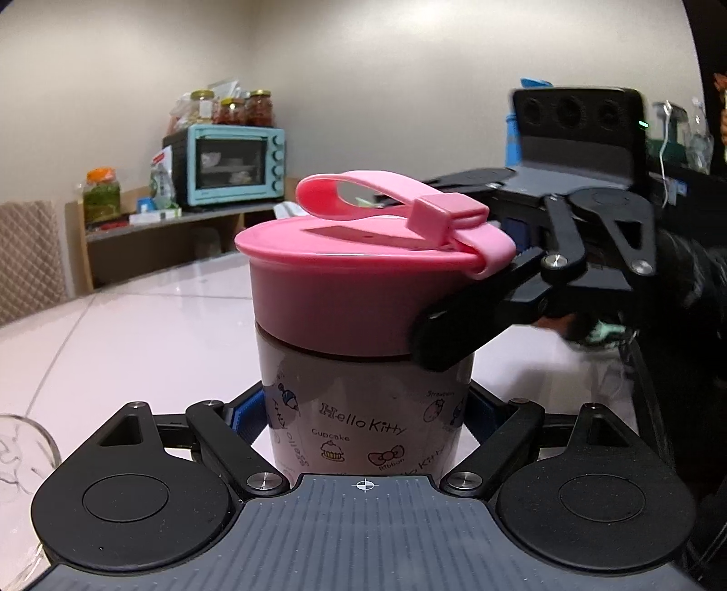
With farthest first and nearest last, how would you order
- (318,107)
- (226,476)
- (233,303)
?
(318,107) → (233,303) → (226,476)

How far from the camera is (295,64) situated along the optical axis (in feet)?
3.66

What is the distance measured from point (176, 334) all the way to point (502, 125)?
94.9 cm

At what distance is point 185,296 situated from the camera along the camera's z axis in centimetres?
42.5

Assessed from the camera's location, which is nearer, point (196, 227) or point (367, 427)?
point (367, 427)

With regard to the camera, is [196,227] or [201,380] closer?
[201,380]

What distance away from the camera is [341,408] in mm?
88

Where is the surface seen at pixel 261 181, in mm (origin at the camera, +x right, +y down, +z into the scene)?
(-400, -453, 1208)

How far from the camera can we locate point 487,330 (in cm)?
8.9

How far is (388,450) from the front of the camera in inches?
3.64

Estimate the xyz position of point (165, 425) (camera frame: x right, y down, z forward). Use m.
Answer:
(-0.058, 0.036, 0.081)

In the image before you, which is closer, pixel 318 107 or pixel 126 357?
pixel 126 357

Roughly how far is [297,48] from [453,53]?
66.3cm

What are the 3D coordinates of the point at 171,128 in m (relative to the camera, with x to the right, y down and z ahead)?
(-0.745, -0.657, 1.026)

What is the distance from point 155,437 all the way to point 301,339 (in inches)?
1.87

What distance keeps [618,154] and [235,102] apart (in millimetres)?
1276

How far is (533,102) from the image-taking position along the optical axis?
5.86 inches

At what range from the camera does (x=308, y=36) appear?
1.05 metres

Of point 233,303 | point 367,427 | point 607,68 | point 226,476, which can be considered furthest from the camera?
point 607,68

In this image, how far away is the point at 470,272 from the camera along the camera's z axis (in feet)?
0.28

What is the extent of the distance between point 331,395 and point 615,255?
98 millimetres

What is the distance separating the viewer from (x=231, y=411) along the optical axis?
0.10 metres

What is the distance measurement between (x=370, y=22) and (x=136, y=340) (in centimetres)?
122.6
